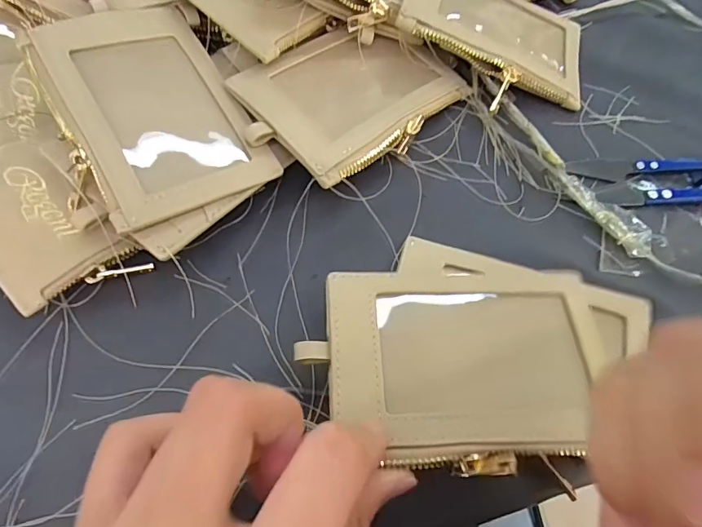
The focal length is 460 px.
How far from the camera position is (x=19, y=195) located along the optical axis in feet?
0.637

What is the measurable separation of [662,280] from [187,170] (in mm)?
215

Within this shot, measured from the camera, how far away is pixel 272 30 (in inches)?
8.87

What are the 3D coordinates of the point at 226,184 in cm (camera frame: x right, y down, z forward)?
(-5.5, -3.5, 20.2)

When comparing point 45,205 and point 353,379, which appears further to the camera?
point 45,205

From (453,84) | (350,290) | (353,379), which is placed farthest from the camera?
(453,84)

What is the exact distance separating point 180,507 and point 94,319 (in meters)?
0.117

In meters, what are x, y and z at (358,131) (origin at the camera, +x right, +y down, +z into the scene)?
(0.004, -0.062, 0.217)

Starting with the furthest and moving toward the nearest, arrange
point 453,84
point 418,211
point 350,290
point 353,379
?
1. point 453,84
2. point 418,211
3. point 350,290
4. point 353,379

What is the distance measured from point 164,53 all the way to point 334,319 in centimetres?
15.3

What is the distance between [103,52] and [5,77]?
0.189 ft

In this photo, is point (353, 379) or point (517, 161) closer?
point (353, 379)

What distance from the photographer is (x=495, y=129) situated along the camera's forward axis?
24.4 centimetres

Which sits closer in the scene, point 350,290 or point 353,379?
point 353,379

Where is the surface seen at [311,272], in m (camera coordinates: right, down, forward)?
(-0.017, 0.004, 0.206)

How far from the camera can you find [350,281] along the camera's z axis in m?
0.188

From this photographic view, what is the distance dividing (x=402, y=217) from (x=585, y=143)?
11.0cm

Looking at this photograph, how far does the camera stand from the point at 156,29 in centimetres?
22.4

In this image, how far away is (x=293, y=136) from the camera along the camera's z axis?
0.681 feet

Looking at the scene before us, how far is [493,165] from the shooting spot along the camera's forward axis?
0.234 meters

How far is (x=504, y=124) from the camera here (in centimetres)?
24.6

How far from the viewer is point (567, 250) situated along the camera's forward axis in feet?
0.707

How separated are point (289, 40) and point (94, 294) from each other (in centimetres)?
14.9
